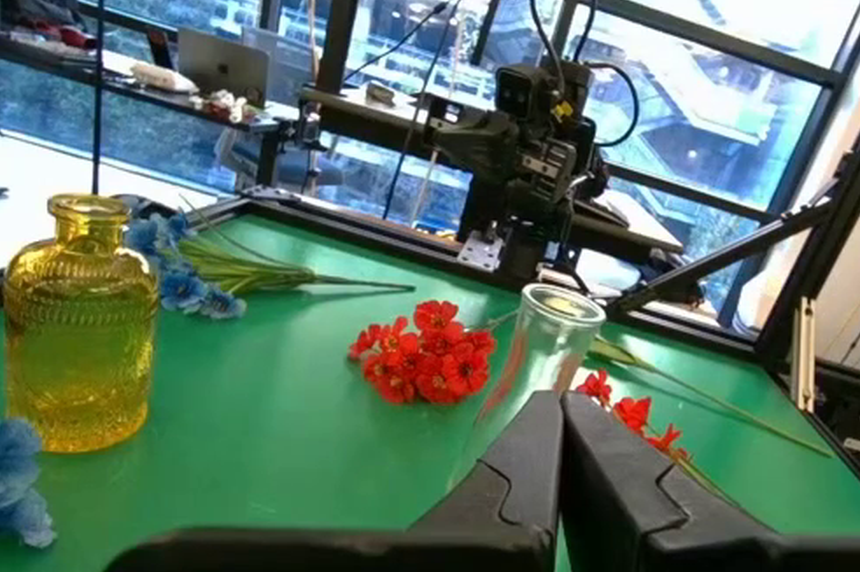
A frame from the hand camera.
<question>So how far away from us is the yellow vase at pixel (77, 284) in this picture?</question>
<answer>That's 280 millimetres.</answer>
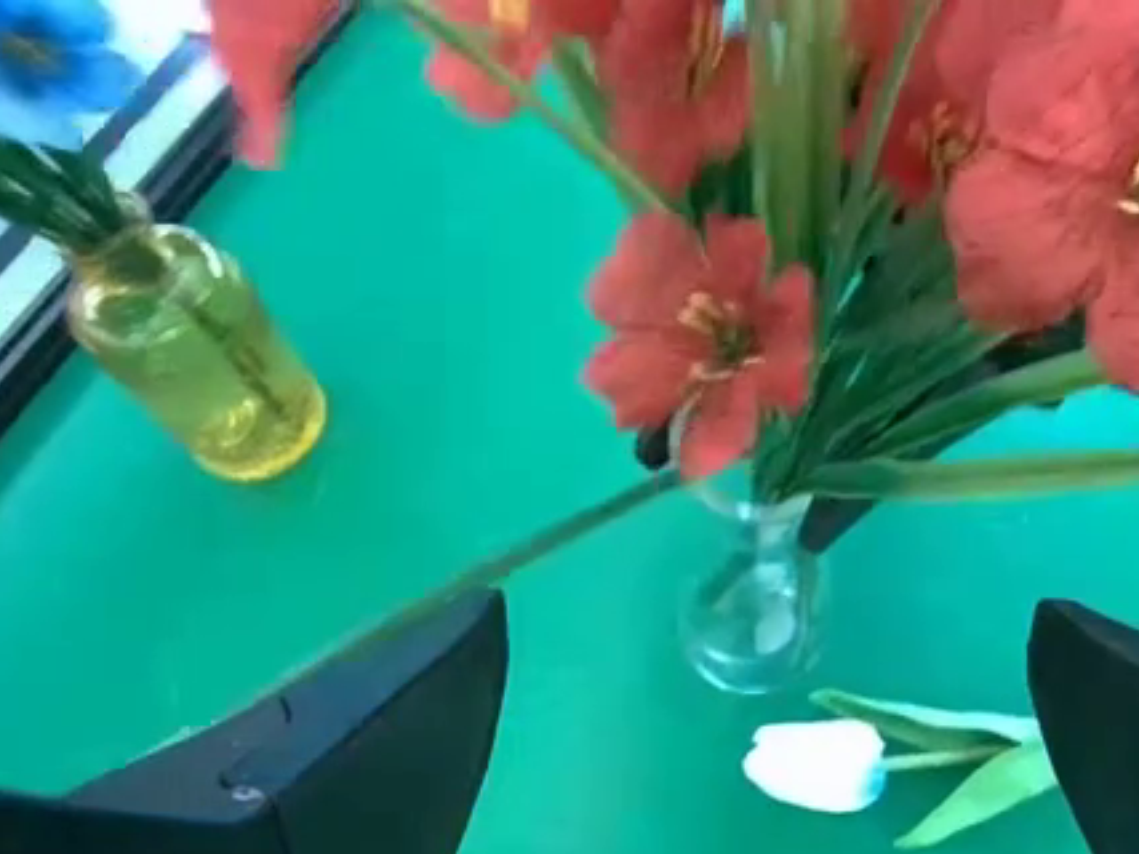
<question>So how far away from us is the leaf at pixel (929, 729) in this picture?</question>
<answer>That's 319 millimetres.</answer>
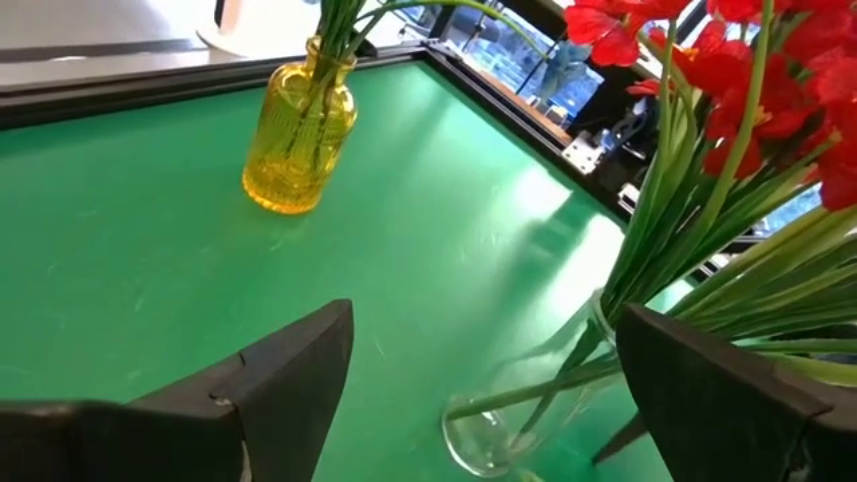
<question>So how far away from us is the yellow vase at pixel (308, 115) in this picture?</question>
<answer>That's 293 millimetres.</answer>
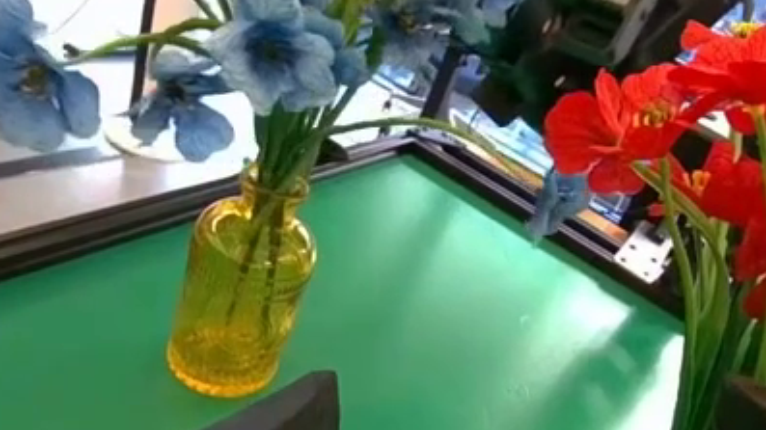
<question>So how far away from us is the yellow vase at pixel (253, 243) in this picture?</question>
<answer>That's 314 millimetres.</answer>
